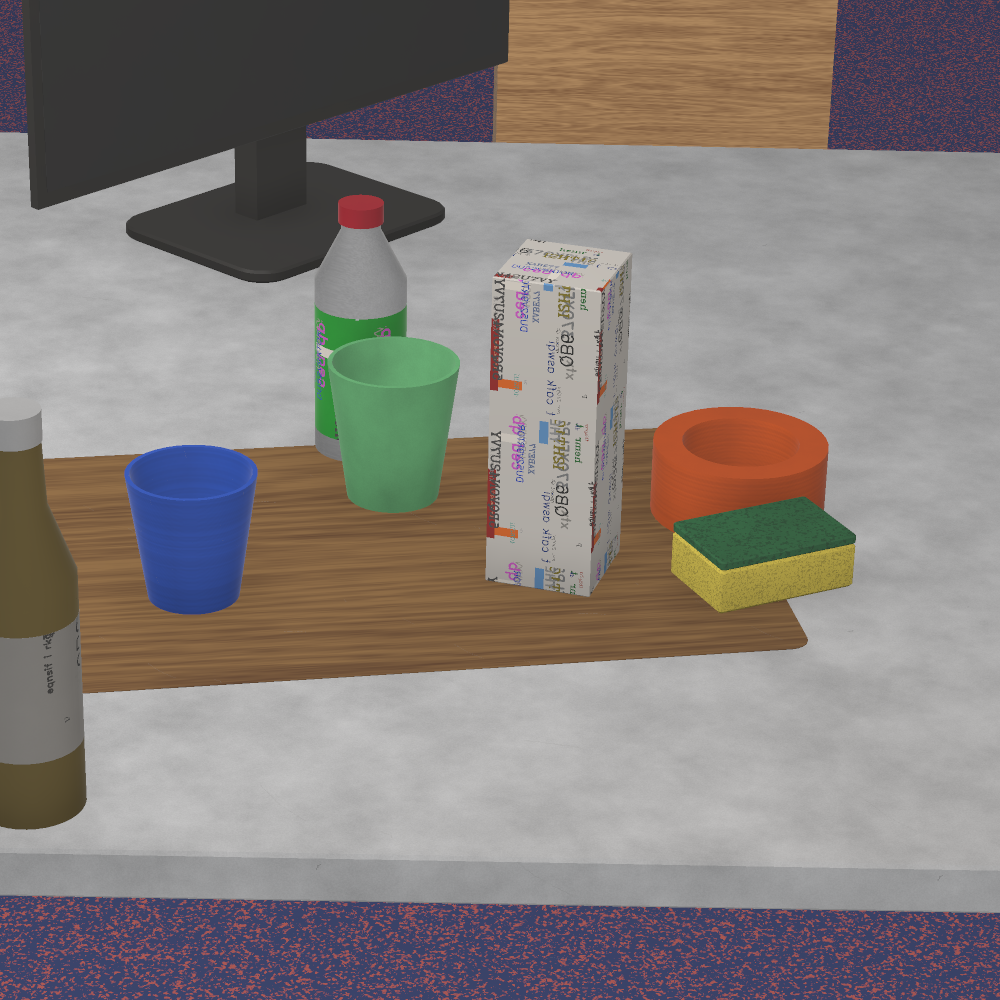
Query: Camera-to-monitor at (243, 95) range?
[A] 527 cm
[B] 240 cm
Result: B
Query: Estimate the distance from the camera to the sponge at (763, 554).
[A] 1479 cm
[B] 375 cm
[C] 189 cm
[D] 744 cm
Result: C
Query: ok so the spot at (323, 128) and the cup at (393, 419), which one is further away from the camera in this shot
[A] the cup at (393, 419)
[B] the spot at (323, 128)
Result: B
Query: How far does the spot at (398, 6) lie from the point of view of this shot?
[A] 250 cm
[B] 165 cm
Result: A
